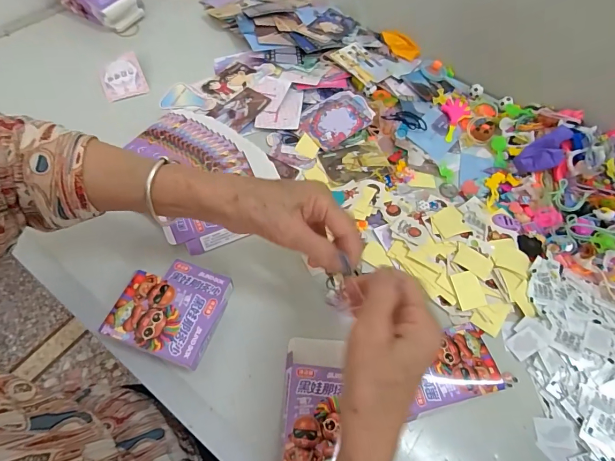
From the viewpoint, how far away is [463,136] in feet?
1.726

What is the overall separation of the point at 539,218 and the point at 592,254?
69mm

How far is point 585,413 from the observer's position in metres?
0.332

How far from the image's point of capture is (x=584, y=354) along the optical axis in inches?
13.94

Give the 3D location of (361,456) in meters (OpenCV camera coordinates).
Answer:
(0.032, 0.132, 0.207)

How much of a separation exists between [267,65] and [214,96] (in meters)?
0.099

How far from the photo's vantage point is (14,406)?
22.5 cm

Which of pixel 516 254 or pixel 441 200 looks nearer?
pixel 516 254

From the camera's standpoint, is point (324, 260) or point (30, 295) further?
point (30, 295)

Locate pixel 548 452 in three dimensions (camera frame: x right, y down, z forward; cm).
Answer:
(22.2, 20.4, 32.6)

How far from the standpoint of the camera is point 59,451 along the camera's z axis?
22.2 cm

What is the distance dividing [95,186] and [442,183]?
0.406 meters

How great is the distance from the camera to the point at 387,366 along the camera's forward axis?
0.709 feet

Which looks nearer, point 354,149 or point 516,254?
point 516,254

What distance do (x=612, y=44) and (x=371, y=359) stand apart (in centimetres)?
68.8

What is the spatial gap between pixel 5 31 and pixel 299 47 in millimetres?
482

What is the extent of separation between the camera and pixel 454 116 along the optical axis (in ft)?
1.773

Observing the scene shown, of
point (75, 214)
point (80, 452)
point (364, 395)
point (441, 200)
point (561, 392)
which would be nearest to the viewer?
point (364, 395)

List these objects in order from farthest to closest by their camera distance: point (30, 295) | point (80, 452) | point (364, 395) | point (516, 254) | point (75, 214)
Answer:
point (30, 295), point (516, 254), point (75, 214), point (80, 452), point (364, 395)

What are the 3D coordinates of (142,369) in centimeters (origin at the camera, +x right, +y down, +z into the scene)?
(-16.0, 13.4, 34.3)

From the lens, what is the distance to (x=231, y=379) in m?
0.347

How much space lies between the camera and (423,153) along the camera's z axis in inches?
19.88
